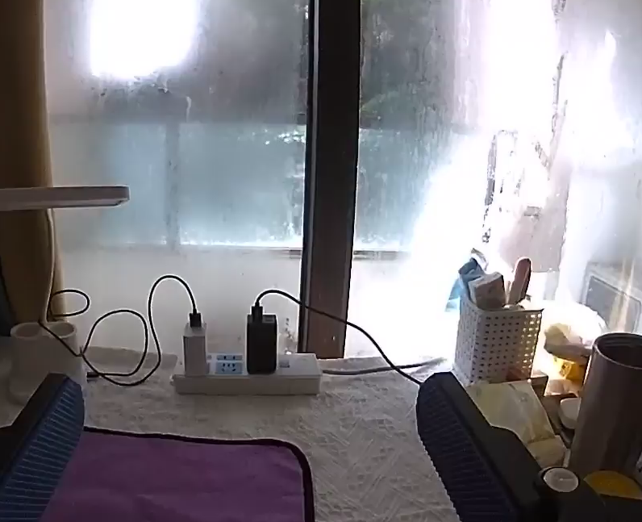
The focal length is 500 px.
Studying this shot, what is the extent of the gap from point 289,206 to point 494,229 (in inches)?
14.27

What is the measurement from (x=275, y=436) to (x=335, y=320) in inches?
11.94

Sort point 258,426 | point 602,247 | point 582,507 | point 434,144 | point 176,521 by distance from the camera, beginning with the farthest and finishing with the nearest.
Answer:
1. point 602,247
2. point 434,144
3. point 258,426
4. point 176,521
5. point 582,507

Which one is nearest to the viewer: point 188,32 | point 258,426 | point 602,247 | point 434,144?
point 258,426

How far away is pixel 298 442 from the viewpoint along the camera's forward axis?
0.522 meters

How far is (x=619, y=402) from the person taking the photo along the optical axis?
37.9cm

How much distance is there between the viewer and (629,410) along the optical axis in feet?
1.229

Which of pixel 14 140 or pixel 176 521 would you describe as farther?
pixel 14 140

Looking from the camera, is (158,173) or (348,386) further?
(158,173)

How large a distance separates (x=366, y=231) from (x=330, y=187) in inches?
4.02

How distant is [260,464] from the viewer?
47.1 centimetres

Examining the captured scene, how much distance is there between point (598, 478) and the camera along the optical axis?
1.155 feet

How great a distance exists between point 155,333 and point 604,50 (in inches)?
39.38

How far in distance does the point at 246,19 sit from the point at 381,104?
25.4 centimetres

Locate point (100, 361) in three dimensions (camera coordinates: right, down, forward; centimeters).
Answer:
(-30.8, 14.6, 64.6)

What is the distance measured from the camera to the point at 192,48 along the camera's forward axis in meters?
0.717

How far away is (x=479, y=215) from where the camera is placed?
835 mm

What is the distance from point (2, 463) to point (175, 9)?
2.562ft

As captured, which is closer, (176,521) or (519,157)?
(176,521)

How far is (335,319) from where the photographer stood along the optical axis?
2.656 ft

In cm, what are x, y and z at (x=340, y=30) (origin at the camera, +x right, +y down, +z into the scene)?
(3.8, -34.7, 69.8)

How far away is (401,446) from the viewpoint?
519mm

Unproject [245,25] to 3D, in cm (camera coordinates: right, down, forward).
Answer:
(-11.1, -37.3, 72.1)
